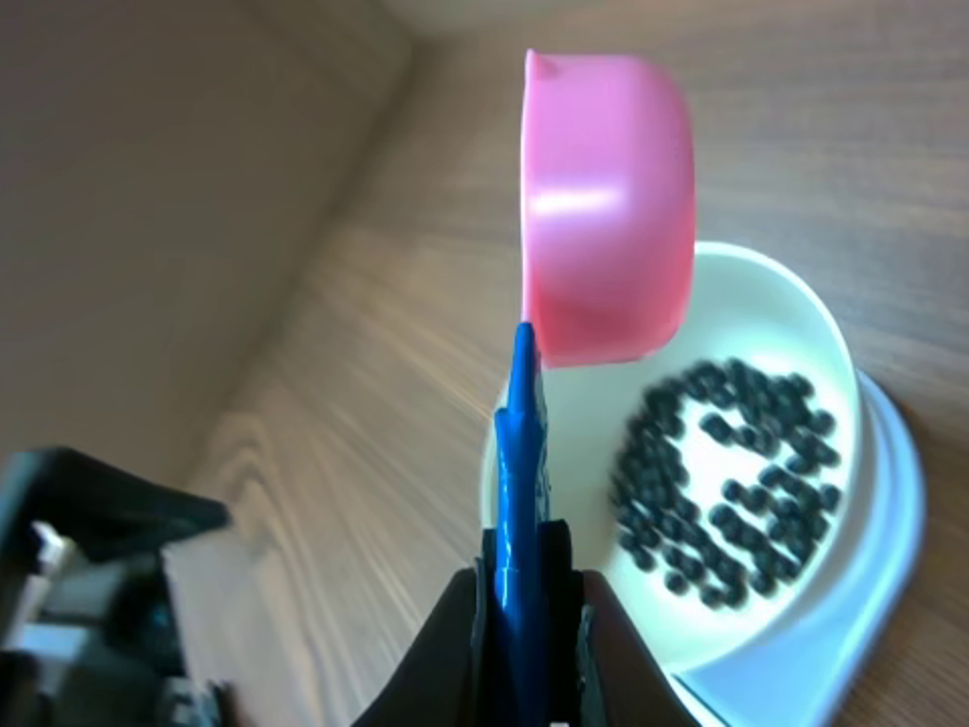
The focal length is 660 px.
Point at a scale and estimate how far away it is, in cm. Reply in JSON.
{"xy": [776, 683], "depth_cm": 25.7}
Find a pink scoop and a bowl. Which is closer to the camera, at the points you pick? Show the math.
Pink scoop: pixel (606, 118), depth ≈ 12.5 cm
Bowl: pixel (758, 320), depth ≈ 27.9 cm
Depths: 12.5 < 27.9
Closer to the camera: pink scoop
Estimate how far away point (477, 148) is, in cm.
67.1
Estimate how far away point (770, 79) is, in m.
0.416
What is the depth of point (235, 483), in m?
0.799
